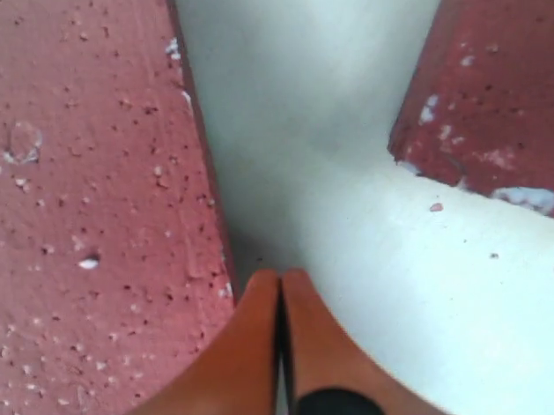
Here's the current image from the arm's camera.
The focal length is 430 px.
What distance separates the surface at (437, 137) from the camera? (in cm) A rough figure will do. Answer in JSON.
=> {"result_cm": 11}
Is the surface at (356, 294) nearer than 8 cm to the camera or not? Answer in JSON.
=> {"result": false}
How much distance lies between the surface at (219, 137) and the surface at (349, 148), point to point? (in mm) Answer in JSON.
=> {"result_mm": 51}
